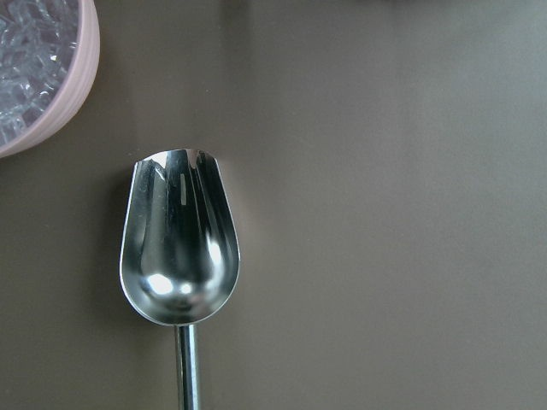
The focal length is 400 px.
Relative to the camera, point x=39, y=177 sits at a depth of 35.9 centimetres.
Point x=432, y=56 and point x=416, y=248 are 17.3 centimetres apart.
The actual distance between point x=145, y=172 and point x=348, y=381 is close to 26.1 centimetres.
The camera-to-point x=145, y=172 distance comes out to 33.7 centimetres.
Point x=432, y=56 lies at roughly 35.3 centimetres from the camera.
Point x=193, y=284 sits 33.3 centimetres from the camera.
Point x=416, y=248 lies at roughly 35.9 centimetres from the camera.
